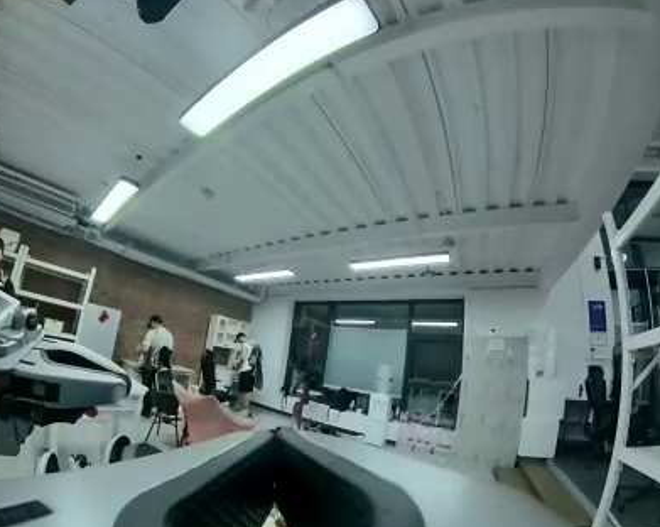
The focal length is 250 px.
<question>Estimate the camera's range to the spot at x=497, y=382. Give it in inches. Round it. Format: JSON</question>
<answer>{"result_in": 126}</answer>
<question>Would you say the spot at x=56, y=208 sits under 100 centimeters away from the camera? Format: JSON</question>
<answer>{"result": false}</answer>
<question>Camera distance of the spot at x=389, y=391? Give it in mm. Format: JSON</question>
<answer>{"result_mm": 4002}</answer>
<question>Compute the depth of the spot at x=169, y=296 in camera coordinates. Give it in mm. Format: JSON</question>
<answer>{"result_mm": 4146}</answer>
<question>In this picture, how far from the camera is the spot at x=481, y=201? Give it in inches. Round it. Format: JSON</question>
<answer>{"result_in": 99}</answer>
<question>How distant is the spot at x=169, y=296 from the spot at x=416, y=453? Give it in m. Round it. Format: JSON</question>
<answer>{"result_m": 5.17}</answer>
